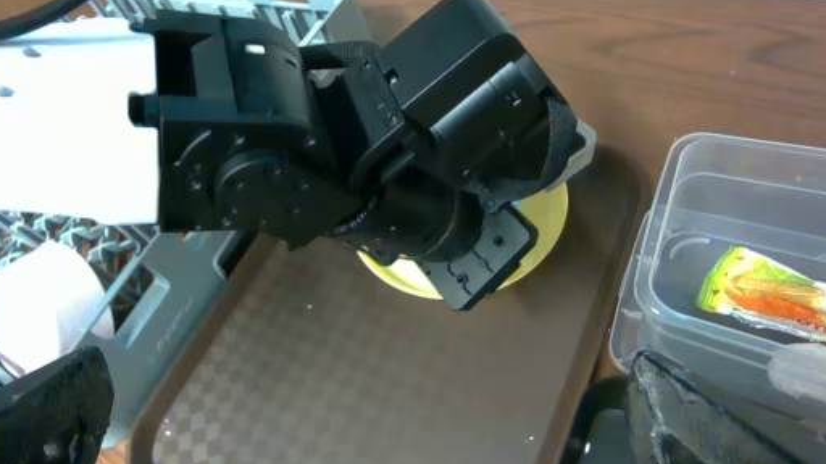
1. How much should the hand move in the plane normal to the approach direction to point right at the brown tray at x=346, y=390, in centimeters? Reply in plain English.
To center the brown tray at x=346, y=390 on the tool axis, the gripper moves 1.3 centimeters to the left and 22.3 centimeters down.
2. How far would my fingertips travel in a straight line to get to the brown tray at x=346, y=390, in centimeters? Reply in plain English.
The straight-line distance between the gripper tips and the brown tray at x=346, y=390 is 32.1 centimeters.
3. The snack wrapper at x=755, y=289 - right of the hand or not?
yes
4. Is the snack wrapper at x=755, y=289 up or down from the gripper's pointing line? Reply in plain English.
In the gripper's frame, pointing straight at the snack wrapper at x=755, y=289 requires the gripper to move down.
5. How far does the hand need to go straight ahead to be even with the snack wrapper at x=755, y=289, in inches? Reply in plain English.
The fingertips would draw level with the snack wrapper at x=755, y=289 after a forward move of 8.4 inches.
